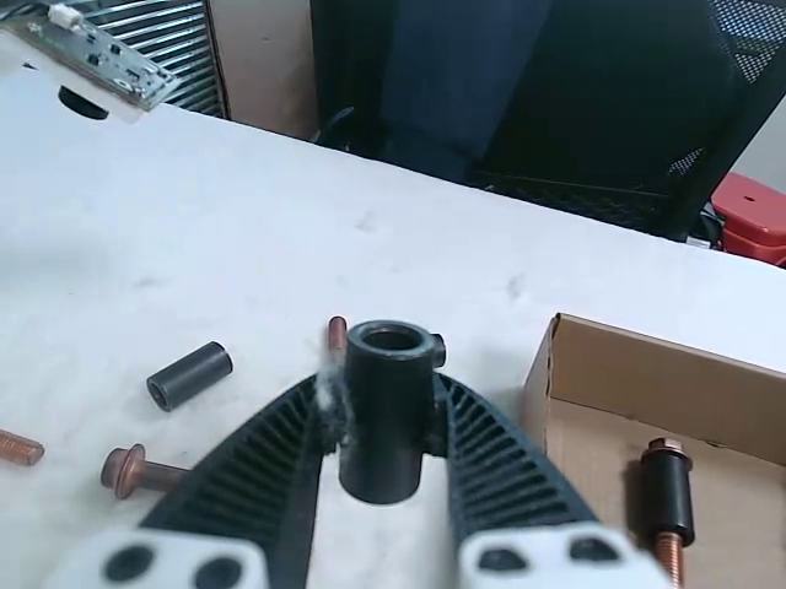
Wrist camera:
the black sleeve real width (cm) ... 1.9
object length the black sleeve (cm) ... 4.1
the black sleeve depth (cm) ... 11.5
